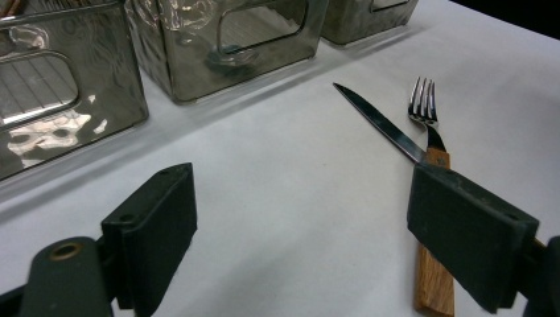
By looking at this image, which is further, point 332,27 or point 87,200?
point 332,27

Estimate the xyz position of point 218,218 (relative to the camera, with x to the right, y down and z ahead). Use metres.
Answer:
(-0.031, 0.032, 0.150)

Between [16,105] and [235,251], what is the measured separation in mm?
171

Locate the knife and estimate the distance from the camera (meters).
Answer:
(377,119), 0.221 meters

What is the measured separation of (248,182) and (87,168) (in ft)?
0.297

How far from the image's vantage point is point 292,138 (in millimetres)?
198

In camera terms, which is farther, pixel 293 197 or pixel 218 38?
pixel 218 38

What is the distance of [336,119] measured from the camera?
21.9 centimetres

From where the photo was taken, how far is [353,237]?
153 mm

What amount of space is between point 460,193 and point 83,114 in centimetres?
17.6

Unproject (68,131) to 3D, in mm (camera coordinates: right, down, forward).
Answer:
(-114, -14, 153)

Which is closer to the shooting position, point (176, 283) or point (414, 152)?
point (176, 283)

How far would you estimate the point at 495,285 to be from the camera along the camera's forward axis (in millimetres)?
66

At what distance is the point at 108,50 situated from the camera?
0.144 m

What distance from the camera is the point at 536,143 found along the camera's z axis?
23.3 cm

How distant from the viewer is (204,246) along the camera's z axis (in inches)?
5.45

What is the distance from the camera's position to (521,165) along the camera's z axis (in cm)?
21.2

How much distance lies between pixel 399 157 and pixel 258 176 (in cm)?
10.1
